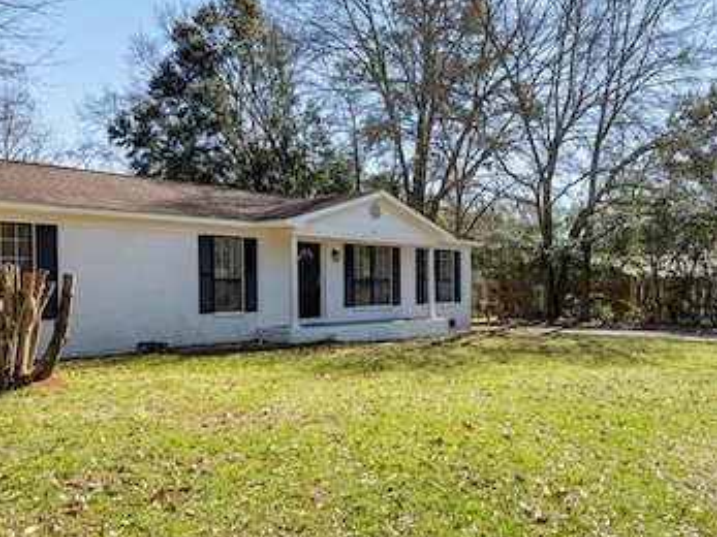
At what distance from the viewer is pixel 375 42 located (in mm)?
22616

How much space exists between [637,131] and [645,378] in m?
14.3

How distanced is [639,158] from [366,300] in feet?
37.9

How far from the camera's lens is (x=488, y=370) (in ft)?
31.1

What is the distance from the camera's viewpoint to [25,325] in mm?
7381

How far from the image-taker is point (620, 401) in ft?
23.4

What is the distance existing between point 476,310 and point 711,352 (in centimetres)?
1279

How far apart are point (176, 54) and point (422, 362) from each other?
2101 cm

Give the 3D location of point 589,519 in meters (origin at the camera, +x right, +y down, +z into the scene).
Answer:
(1.52, 1.65, 3.89)

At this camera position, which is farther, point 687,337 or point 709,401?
point 687,337

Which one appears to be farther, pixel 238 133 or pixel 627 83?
pixel 238 133

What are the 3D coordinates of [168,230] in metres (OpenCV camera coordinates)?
(-3.55, -0.71, 12.19)

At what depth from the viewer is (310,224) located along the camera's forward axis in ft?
44.6

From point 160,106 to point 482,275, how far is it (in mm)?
14857

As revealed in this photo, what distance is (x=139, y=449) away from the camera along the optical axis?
5.11 meters

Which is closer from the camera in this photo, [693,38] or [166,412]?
[166,412]

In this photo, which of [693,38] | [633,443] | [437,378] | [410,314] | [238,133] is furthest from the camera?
[238,133]

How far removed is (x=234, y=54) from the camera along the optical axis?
87.1ft

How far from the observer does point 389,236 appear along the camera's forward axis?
15279 millimetres

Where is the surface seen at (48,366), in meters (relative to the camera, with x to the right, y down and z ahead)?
(-3.65, 1.18, 7.71)

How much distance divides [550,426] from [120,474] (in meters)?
3.87

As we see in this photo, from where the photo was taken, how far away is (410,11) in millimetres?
20850

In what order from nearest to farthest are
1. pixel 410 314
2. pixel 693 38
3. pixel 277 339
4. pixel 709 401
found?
1. pixel 709 401
2. pixel 277 339
3. pixel 410 314
4. pixel 693 38
